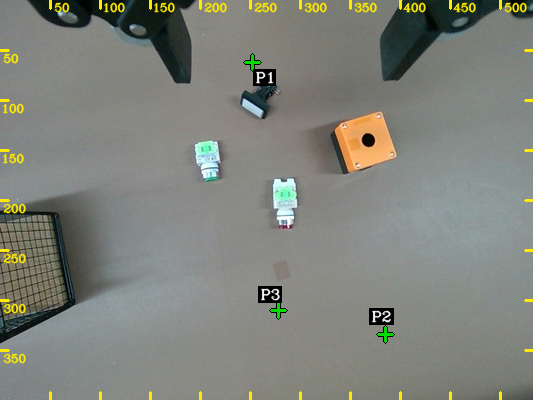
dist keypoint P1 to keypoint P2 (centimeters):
52.2
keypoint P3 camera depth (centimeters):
53.7
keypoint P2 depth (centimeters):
54.2
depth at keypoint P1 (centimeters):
56.6
